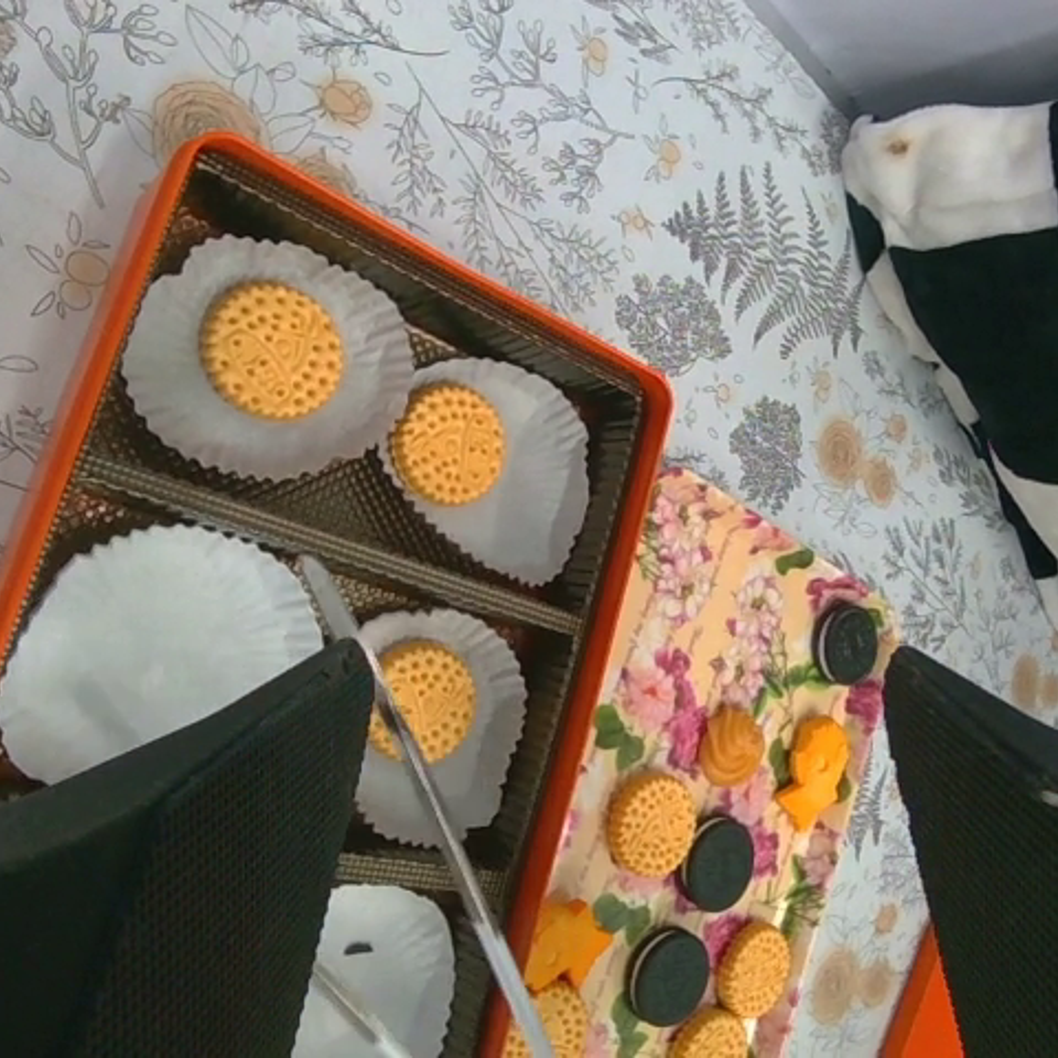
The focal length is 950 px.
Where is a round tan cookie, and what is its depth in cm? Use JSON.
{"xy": [272, 340], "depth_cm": 33.1}
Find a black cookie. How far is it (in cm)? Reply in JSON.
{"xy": [668, 968], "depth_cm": 45.1}
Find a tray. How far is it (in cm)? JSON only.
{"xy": [181, 494], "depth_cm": 28.0}
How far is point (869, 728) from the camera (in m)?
0.549
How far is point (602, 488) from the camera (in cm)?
40.2
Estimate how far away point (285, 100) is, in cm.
35.0
